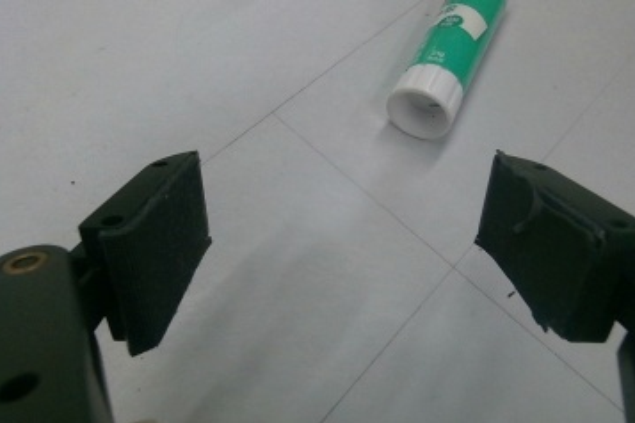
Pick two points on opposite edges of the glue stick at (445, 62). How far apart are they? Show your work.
Real size: about 2.3 cm
Opposite edges: (418, 50), (474, 75)
Size in the image = sqrt((474 - 418)^2 + (75 - 50)^2) = 61 px
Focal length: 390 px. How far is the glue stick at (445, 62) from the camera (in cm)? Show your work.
Distance = focal length * real size / size in the image = 390 * 2.3 / 61 = 14.7 cm
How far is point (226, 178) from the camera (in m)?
0.146
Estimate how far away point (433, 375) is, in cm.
11.9
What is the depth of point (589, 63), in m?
0.174
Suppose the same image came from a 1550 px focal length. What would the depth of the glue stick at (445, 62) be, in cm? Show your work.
Distance = focal length * real size / size in the image = 1550 * 2.3 / 61 = 58.4 cm
